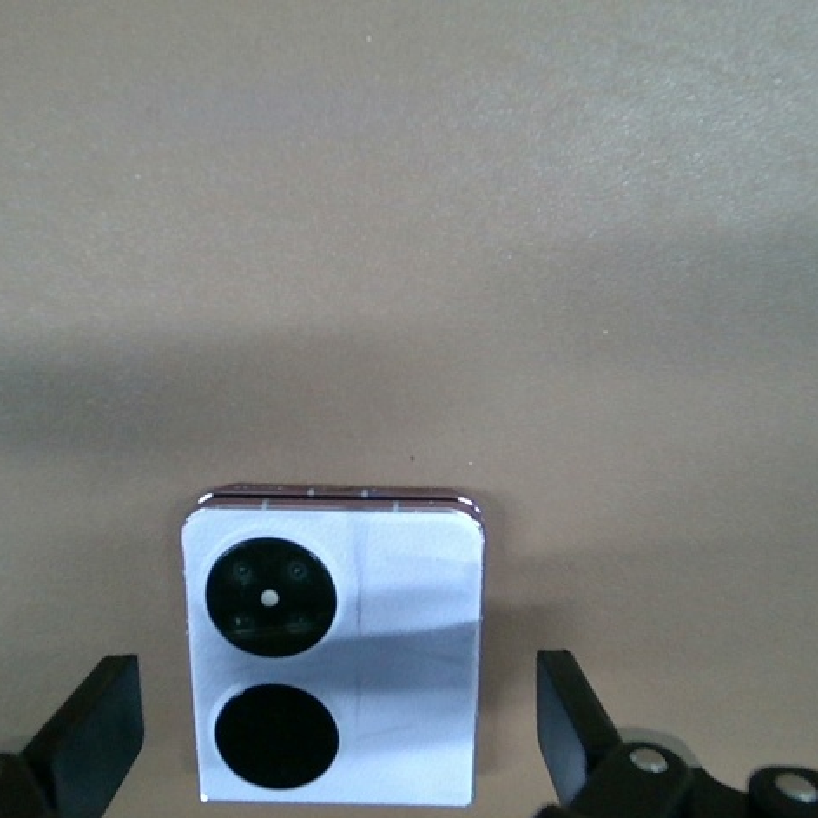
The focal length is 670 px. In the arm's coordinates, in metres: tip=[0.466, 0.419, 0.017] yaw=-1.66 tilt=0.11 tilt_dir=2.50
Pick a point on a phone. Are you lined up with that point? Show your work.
Phone: at (336, 606)
Going straight down, the gripper lands at: (340, 663)
Error right in the image ≈ 0.000 m
Error up in the image ≈ 0.016 m
Image right, in the arm's axes = (cos(yaw), sin(yaw)) = (cos(-1.66), sin(-1.66)) = (-0.089, -0.996)
Image up, in the arm's axes = (-sin(yaw), cos(yaw)) = (0.996, -0.089)
Move = error right × image right + error up × image up = 0.000 × (-0.089, -0.996) + 0.016 × (0.996, -0.089) = (0.016, -0.001) m
Target = tip + move = (0.466, 0.419) + (0.016, -0.001) = (0.482, 0.418) m
Distance to move = √(0.016² + (-0.001)²) = 0.016 m
Lined up (within 0.02 m)? 0.016 < 0.02, so yes
